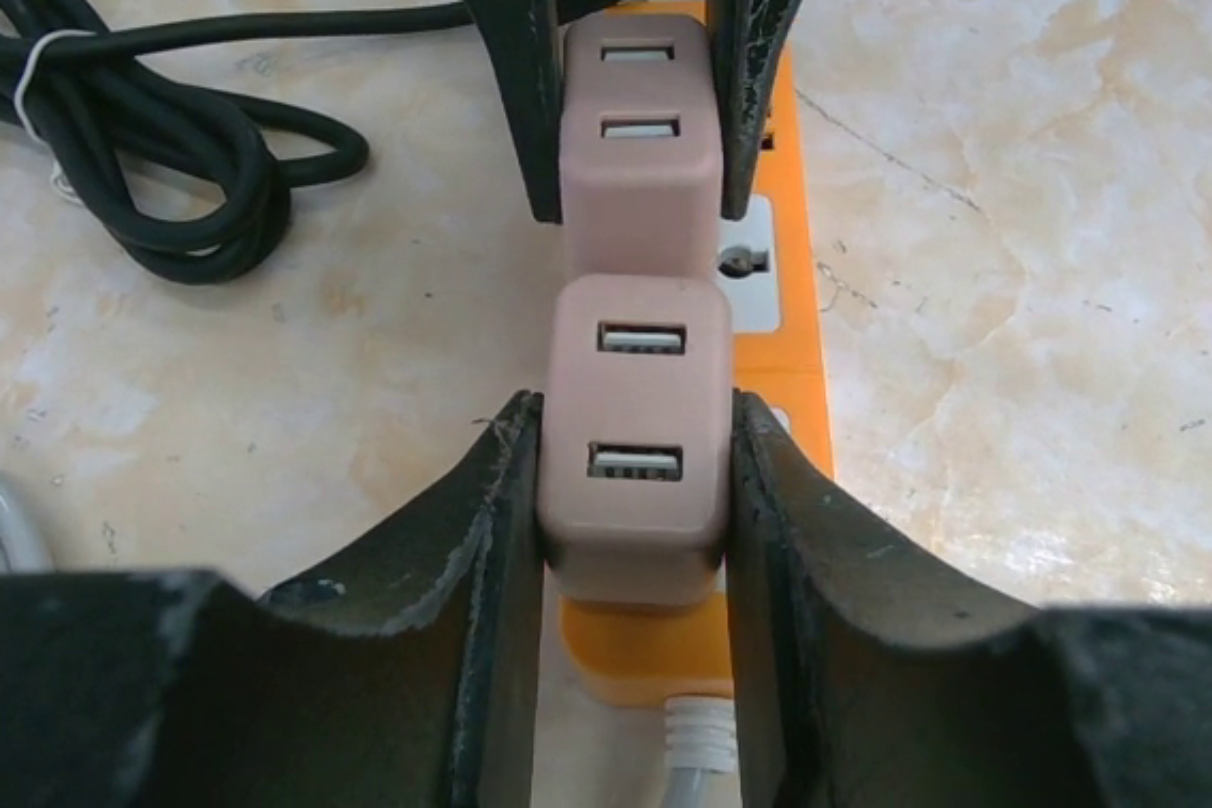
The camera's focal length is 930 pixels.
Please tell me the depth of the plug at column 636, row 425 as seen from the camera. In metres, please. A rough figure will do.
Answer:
~0.12 m.
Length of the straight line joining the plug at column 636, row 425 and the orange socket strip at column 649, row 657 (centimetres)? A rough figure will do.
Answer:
~5 cm.
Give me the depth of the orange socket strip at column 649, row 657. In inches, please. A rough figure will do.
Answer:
~6 in.
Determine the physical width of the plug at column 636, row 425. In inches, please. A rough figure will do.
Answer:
~1 in.
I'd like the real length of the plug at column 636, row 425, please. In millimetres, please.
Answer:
~45 mm.
